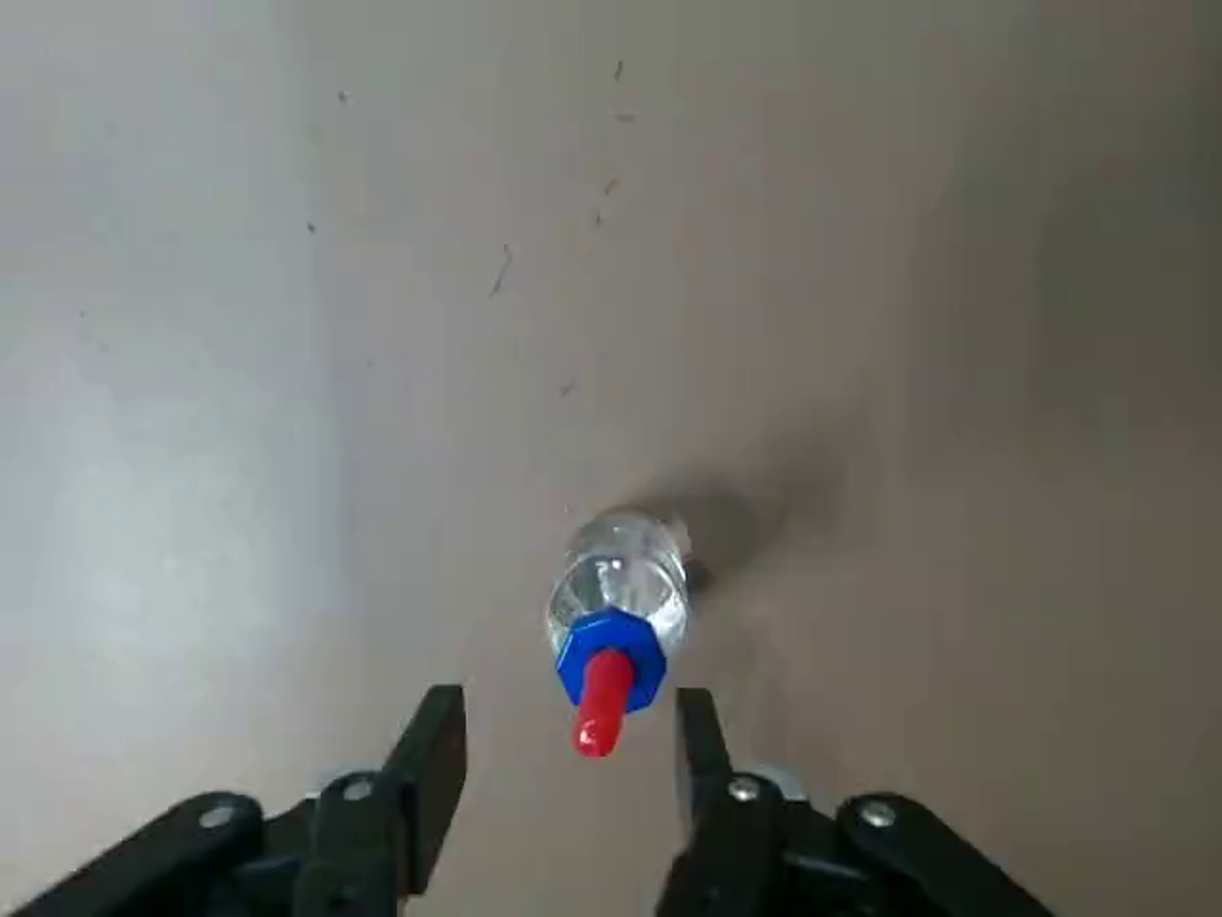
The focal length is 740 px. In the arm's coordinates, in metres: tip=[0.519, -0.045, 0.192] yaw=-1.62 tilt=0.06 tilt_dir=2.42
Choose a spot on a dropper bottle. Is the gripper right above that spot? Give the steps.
Dropper bottle: pixel (615, 612)
Going straight down, the gripper lands at: (611, 516)
Offset right in the image ≈ 0.006 m
Offset up in the image ≈ -0.011 m
Image right, in the arm's axes = (cos(yaw), sin(yaw)) = (cos(-1.62), sin(-1.62)) = (-0.049, -0.999)
Image up, in the arm's axes = (-sin(yaw), cos(yaw)) = (0.999, -0.049)
Move = offset right · image right + offset up · image up = 0.006 · (-0.049, -0.999) + (-0.011) · (0.999, -0.049) = (-0.011, -0.005) m
Target = tip + move = (0.519, -0.045) + (-0.011, -0.005) = (0.508, -0.050) m
Distance to move = √((-0.011)² + (-0.005)²) = 0.012 m
Lined up (within 0.02 m)? 0.012 < 0.02, so yes
